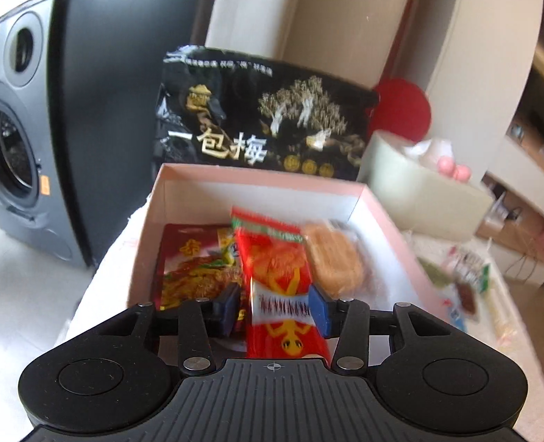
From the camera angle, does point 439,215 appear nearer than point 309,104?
No

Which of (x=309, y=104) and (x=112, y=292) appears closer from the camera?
(x=112, y=292)

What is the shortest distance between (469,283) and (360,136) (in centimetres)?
24.2

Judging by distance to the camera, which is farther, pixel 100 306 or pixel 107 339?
pixel 100 306

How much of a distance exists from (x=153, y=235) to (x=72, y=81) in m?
0.48

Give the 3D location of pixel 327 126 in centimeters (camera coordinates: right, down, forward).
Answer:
(6.1, -10.4, 27.0)

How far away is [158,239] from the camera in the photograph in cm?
19.1

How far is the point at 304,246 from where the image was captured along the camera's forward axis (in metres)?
0.21

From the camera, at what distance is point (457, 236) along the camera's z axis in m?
0.34

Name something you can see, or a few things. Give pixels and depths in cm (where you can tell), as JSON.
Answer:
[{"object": "long red snack packet", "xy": [279, 274], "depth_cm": 16.5}, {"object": "black plum bag", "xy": [265, 111], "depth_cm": 25.7}, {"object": "open pink box", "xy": [258, 177], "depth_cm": 22.2}, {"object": "wrapped round cake", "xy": [337, 260], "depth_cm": 20.5}, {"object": "dark red packet", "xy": [192, 270], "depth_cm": 17.9}, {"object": "grey speaker", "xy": [25, 142]}]

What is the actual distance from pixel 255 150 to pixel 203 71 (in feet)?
0.34

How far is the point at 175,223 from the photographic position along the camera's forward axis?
231 millimetres

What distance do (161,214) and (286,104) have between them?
16.6cm

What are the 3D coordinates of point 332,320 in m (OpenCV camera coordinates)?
(0.025, 0.040, 0.098)

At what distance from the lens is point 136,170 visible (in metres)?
0.47

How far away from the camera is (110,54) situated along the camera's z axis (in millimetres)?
321

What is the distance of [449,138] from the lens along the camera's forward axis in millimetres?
778

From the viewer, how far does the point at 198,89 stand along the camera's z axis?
24.0 centimetres
